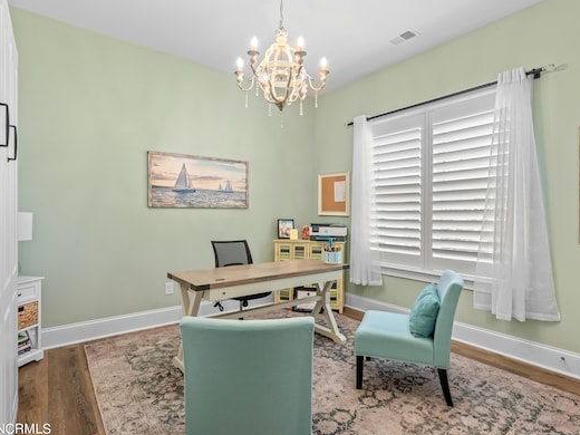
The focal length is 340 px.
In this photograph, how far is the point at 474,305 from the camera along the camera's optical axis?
9.89 feet

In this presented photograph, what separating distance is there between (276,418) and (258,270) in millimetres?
1447

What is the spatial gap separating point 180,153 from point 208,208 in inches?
27.8

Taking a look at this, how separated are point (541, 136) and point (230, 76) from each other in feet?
11.2

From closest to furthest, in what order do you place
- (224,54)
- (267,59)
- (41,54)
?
(267,59)
(41,54)
(224,54)

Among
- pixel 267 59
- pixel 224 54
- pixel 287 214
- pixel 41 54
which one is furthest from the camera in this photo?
pixel 287 214

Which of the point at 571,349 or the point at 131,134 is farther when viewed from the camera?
the point at 131,134

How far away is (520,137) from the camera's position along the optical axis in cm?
268

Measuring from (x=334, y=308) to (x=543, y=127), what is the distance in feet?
9.60

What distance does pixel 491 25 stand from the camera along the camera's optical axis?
9.78ft

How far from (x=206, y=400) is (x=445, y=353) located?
153cm

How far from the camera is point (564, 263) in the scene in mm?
2564

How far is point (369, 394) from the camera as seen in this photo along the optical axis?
235 cm

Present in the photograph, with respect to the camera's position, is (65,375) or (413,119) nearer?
(65,375)

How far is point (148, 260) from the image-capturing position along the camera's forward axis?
12.4 feet

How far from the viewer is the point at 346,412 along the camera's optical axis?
215 cm

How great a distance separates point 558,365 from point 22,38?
5260mm

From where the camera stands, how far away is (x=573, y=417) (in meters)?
2.04

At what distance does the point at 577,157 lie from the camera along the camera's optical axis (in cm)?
247

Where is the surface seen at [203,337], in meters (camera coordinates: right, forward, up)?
(-0.39, 1.55, -0.54)

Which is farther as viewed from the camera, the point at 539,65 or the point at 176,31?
the point at 176,31

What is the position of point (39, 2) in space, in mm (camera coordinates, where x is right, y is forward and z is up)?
(-2109, 2954, 1817)

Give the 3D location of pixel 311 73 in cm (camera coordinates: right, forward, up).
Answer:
(28, 417, 180)
